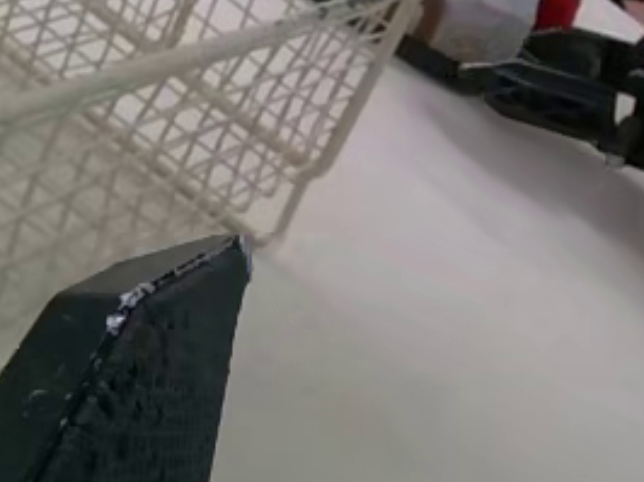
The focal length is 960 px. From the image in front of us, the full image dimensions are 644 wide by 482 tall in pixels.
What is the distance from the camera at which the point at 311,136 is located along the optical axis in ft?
1.01

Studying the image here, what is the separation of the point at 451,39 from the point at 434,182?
8.6 cm

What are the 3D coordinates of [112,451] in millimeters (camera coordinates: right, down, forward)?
(-15, 15, 72)

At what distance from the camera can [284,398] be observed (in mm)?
285

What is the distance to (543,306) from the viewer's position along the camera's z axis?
372mm

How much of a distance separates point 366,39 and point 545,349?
0.14 meters

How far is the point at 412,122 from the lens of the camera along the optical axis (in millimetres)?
434

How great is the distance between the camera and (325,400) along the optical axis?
29.1 centimetres

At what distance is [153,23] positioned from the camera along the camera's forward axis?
0.33 m

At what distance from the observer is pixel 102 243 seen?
0.30 meters

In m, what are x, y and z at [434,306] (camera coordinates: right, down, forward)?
(0.041, 0.024, 0.346)

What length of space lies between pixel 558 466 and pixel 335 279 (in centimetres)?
9.8

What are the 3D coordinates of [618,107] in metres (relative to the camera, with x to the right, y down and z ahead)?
(0.140, -0.063, 0.434)

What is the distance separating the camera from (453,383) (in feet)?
1.04

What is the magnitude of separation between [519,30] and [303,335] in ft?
0.72

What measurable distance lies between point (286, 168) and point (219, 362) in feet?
0.74

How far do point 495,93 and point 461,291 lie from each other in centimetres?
12.8

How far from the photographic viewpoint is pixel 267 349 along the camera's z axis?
0.973 ft
